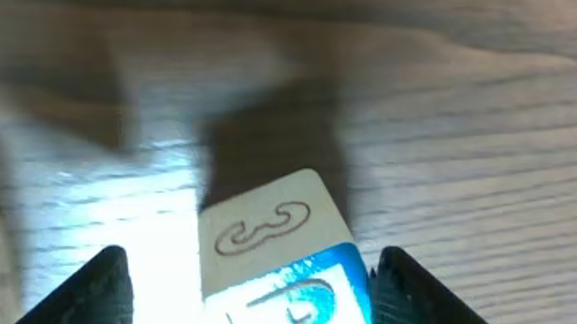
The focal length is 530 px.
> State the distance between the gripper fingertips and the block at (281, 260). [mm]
8
